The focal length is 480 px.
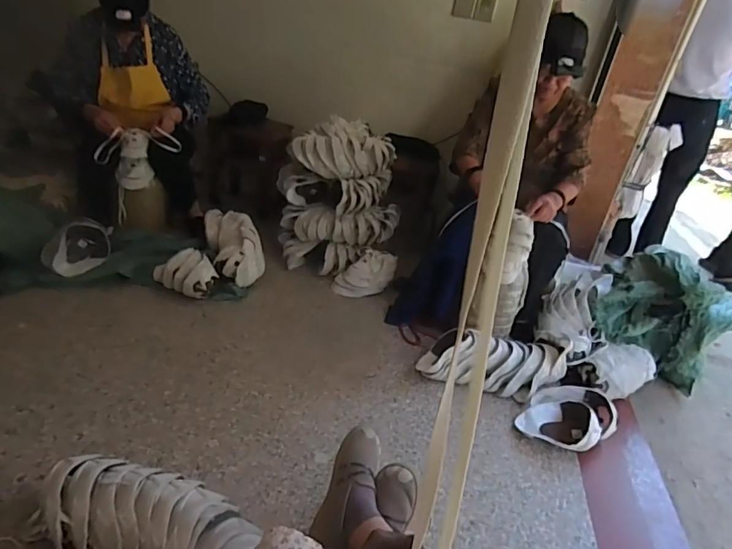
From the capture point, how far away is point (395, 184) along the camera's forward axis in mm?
2104

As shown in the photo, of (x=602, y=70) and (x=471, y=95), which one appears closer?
(x=602, y=70)

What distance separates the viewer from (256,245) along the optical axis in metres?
1.789

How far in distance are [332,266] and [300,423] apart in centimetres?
83.9

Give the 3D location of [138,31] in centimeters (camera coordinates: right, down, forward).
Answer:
(-90.8, -96.9, 189.9)

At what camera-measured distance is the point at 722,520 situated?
1.206m

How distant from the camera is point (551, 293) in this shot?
171.3 cm

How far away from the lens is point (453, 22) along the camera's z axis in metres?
2.214

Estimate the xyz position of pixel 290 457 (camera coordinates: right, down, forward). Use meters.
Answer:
(-0.177, 0.429, 1.116)

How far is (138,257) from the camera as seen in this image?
1.677m

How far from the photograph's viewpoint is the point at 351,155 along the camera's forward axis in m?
1.888

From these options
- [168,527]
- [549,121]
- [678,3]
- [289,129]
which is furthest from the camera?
[289,129]

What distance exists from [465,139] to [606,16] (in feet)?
2.916

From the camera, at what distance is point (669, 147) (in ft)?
7.114

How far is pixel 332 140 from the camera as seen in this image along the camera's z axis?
6.125ft

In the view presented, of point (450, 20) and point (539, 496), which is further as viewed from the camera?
point (450, 20)

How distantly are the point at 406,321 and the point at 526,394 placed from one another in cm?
47.7

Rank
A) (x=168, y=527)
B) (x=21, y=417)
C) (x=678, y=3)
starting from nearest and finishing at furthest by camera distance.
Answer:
(x=168, y=527), (x=21, y=417), (x=678, y=3)

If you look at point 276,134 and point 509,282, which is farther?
point 276,134

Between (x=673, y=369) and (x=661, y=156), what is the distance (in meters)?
1.074

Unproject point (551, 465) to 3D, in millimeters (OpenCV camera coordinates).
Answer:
(474, 488, 1217)

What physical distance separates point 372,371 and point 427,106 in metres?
1.542

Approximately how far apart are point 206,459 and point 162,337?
19.60 inches
